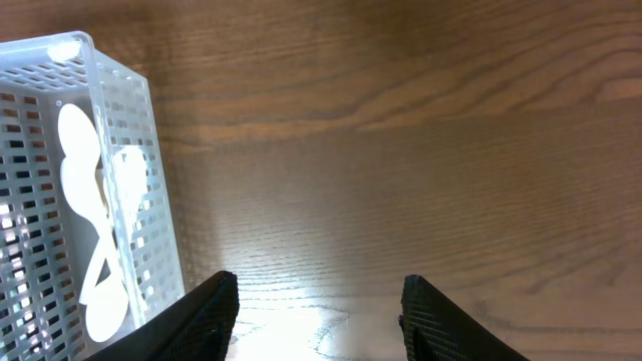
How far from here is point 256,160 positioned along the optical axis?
0.315 metres

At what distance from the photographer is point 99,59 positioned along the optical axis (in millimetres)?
234

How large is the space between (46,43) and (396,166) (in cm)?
28.7

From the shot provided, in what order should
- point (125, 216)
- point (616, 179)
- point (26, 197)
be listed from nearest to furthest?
1. point (125, 216)
2. point (26, 197)
3. point (616, 179)

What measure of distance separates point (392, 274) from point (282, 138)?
17.1 centimetres

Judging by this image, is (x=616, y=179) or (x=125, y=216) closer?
(x=125, y=216)

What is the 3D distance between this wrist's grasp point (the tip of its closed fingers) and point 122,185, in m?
0.206

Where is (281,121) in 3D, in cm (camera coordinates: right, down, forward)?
(-3.5, -5.5, 31.1)

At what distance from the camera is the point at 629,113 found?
30.2 cm

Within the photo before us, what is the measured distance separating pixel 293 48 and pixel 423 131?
146mm

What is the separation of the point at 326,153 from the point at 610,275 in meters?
0.300

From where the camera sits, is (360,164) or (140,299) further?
(360,164)

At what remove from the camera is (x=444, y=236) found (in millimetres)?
316

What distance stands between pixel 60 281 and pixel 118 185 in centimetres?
15.7

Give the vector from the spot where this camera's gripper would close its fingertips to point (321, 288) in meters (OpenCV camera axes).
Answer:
(0.004, 0.074, 0.229)

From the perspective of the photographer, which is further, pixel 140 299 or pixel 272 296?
pixel 272 296

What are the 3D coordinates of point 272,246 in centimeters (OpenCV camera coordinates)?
(-4.5, 6.6, 32.2)

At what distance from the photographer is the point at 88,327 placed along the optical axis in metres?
0.310

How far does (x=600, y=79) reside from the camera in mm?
300

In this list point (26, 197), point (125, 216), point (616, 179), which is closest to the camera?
point (125, 216)

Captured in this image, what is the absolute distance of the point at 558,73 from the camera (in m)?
0.301

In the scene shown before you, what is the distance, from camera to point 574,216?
12.23 inches

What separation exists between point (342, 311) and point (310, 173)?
14.2 cm

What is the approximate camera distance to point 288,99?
1.015 ft

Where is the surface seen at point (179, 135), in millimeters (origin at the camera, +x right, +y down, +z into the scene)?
(-135, -42, 315)

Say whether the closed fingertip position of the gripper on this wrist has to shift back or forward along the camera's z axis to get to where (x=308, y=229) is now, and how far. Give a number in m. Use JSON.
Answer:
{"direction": "forward", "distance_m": 0.225}

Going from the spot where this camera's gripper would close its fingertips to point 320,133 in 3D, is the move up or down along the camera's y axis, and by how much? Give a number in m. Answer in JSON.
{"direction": "up", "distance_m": 0.078}
